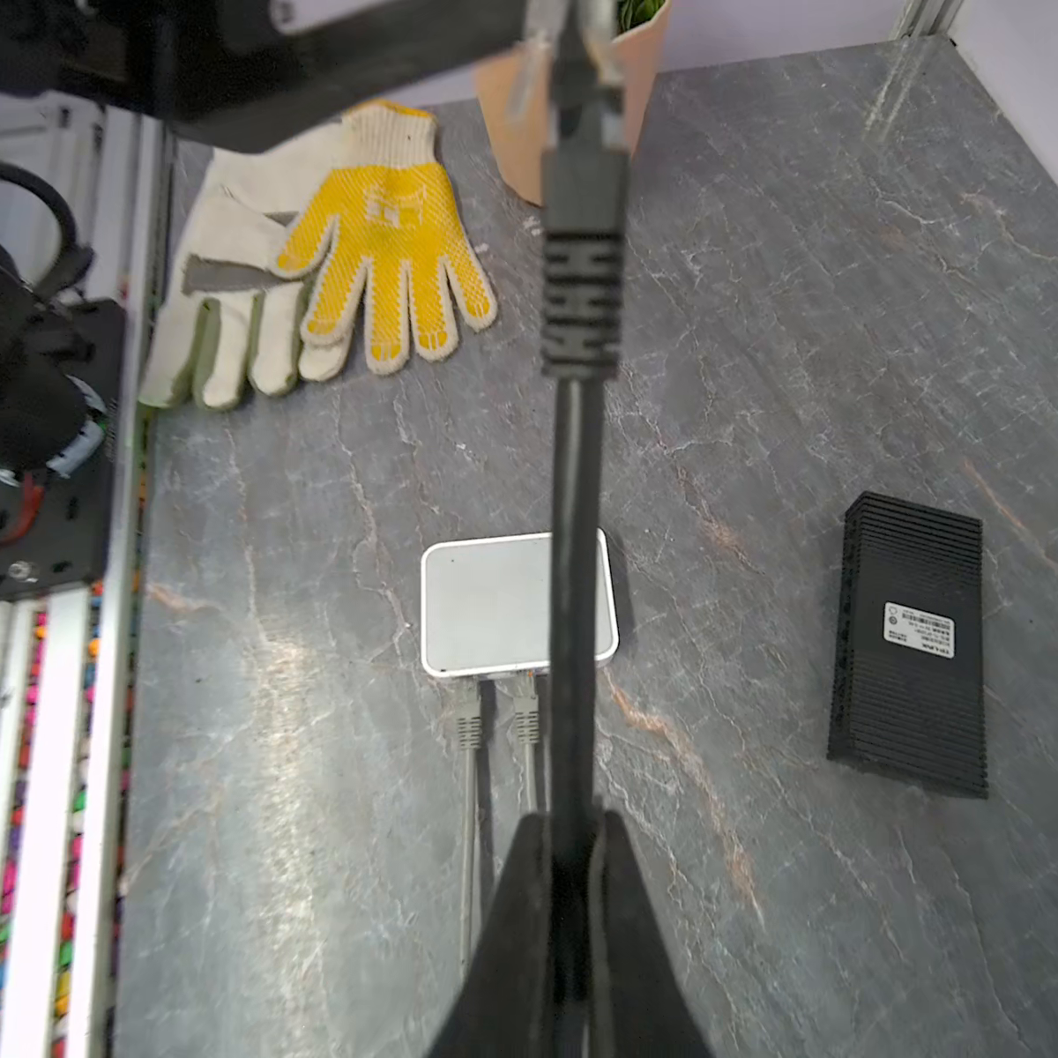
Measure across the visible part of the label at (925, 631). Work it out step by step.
Real size ≈ 3.6 cm
Edges: (884, 620), (953, 639)
Size in pixels = √((953 - 884)² + (639 - 620)²) = 72 px
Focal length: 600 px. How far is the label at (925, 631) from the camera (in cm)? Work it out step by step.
Distance from the camera = focal length · real size / size in pixels = 600 · 3.6 / 72 = 30.0 cm
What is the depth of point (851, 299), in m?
0.436
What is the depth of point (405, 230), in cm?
45.1
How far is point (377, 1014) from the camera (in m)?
0.269
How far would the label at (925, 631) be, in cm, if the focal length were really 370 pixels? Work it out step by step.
Distance from the camera = focal length · real size / size in pixels = 370 · 3.6 / 72 = 18.5 cm
